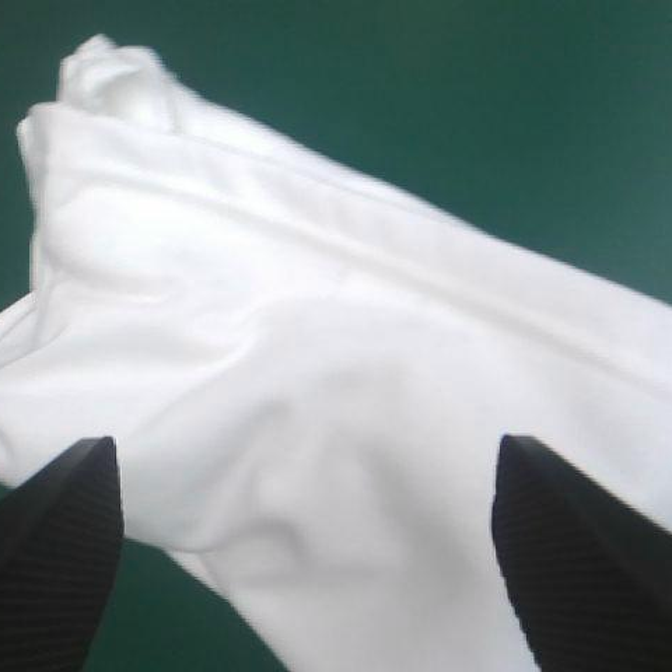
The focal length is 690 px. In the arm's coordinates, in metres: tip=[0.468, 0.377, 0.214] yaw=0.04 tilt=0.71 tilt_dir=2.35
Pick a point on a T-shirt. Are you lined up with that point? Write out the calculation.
T-shirt: pixel (310, 336)
Where the gripper would land, going straight down: (480, 452)
Error right in the picture ≈ -0.059 m
Error up in the picture ≈ 0.039 m
Picture right, in the arm's axes = (cos(yaw), sin(yaw)) = (cos(0.04), sin(0.04)) = (0.999, 0.040)
Picture up, in the arm's axes = (-sin(yaw), cos(yaw)) = (-0.040, 0.999)
Move = error right × picture right + error up × picture up = -0.059 × (0.999, 0.040) + 0.039 × (-0.040, 0.999) = (-0.061, 0.037) m
New position = tip + move = (0.468, 0.377) + (-0.061, 0.037) = (0.407, 0.414) m
Length of the move = √((-0.061)² + 0.037²) = 0.071 m
Lined up (within 0.02 m)? 0.071 ≥ 0.02, so no
